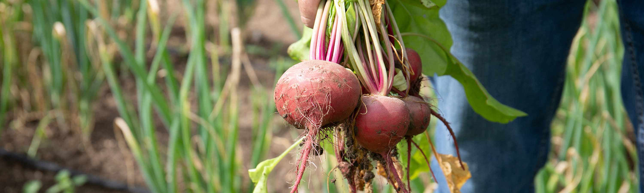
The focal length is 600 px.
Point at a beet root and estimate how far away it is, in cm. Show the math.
Location: (316, 94)
Opposite edges: (275, 100), (360, 87)
Size in the image = sqrt((360 - 275)^2 + (100 - 87)^2) = 86 px
True size: about 8.5 cm
Depth = focal length * true size / size in the image = 600 * 8.5 / 86 = 59.3 cm
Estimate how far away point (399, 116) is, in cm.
60.6
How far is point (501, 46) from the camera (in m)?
0.885
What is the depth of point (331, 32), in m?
0.636
